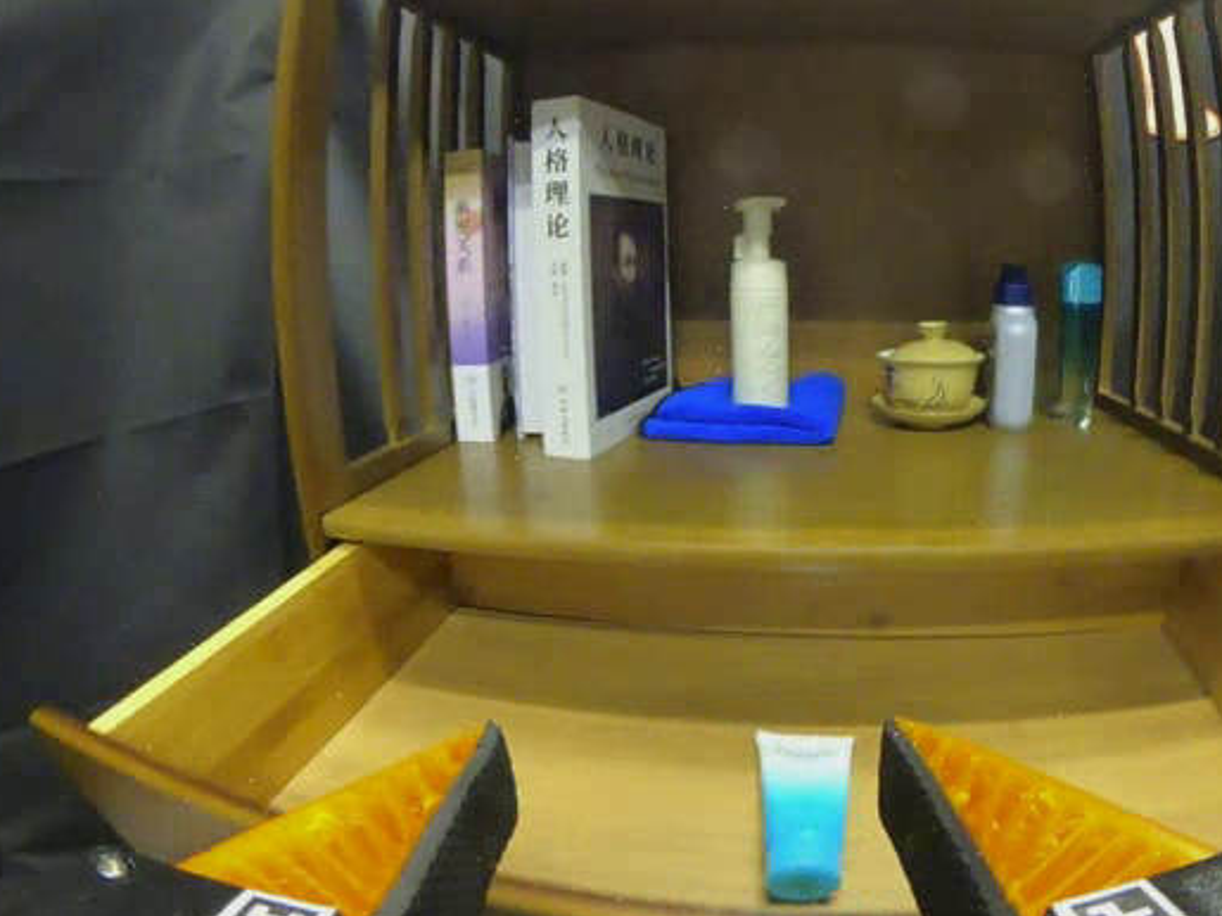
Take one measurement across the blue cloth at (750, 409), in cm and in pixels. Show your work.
Physical span ~ 13.5 cm
Edge pixels: (656, 409), (841, 409)
Span in the image = 841 - 656 = 185 px
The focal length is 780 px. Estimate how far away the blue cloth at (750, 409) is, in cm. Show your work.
Distance = focal length * physical span / span in the image = 780 * 13.5 / 185 = 56.9 cm
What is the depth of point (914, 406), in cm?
55.8
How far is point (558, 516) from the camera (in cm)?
40.4
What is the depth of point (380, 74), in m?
0.433
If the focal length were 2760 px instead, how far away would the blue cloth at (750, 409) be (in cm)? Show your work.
Distance = focal length * physical span / span in the image = 2760 * 13.5 / 185 = 201.4 cm
